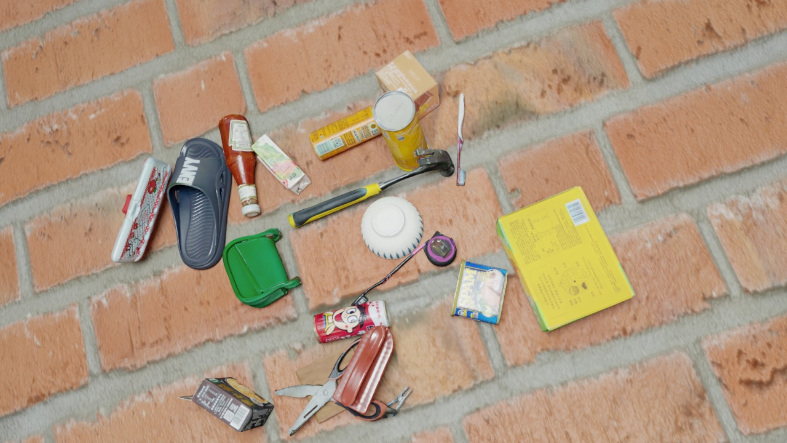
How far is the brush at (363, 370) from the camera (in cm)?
94.6
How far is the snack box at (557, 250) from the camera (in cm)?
97.5
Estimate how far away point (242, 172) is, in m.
1.076
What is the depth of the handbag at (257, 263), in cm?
105.3
